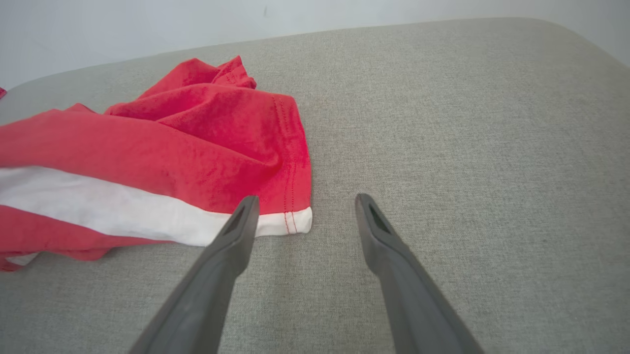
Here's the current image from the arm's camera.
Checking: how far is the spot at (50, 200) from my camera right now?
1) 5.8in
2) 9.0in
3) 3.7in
1
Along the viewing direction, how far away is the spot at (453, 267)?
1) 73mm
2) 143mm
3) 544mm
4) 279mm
2
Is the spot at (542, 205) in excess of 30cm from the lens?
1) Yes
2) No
2
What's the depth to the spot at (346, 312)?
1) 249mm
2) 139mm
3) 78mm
2
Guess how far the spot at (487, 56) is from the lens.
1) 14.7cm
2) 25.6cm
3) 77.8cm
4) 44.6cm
2
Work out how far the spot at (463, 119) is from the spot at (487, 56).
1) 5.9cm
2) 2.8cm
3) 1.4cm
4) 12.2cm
4
